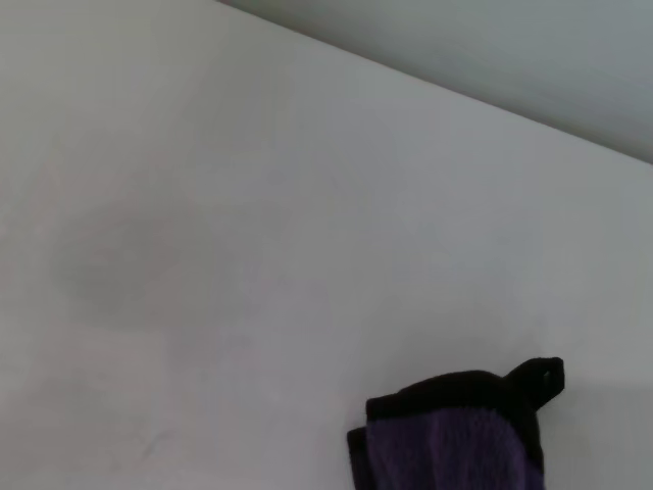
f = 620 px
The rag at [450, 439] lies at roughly 8.6 inches from the camera.
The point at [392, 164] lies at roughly 12.7 inches from the camera.
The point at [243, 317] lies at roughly 10.8 inches from the camera.
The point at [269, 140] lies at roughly 12.9 inches from the camera.
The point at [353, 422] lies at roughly 10.0 inches from the camera.
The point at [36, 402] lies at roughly 9.9 inches from the camera.
